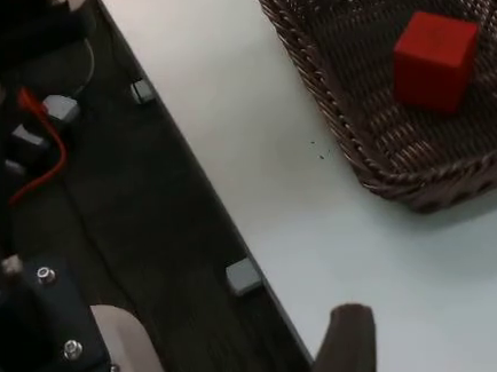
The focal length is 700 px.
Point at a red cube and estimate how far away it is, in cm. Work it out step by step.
Location: (434, 48)
Opposite edges: (423, 106), (443, 16)
Span in pixels = sqrt((443 - 423)^2 + (106 - 16)^2) = 92 px
Real span: about 6.8 cm
Distance = focal length * real span / span in pixels = 700 * 6.8 / 92 = 51.7 cm
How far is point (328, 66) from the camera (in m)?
0.569
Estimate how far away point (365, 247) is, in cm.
46.3
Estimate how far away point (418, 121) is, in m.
0.527
